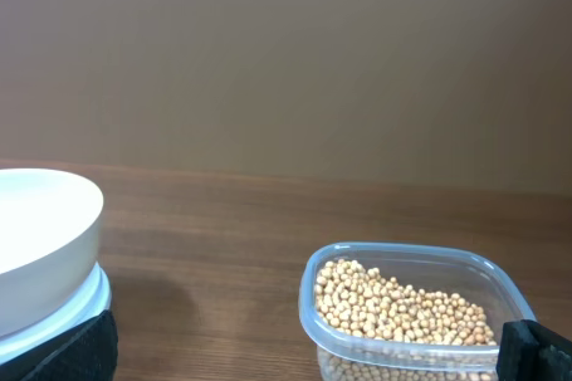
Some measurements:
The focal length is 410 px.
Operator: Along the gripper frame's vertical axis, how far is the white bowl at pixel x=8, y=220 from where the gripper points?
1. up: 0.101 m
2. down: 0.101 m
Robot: 2. down: 0.101 m
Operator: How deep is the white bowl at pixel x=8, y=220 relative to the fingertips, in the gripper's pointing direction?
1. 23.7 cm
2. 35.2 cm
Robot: 1. 23.7 cm
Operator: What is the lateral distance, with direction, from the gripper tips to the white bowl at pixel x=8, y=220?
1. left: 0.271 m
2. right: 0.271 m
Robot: 1. left: 0.271 m
